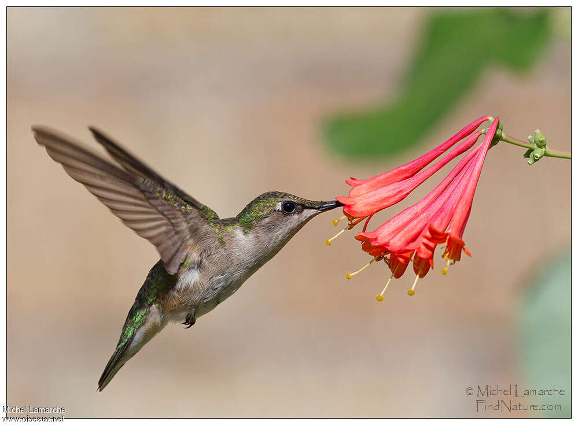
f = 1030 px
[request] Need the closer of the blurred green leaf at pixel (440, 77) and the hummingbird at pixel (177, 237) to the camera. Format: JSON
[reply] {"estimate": "hummingbird"}
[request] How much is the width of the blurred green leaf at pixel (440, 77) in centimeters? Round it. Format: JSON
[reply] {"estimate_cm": 3}
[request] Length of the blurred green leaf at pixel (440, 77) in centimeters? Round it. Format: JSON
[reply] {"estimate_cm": 9}
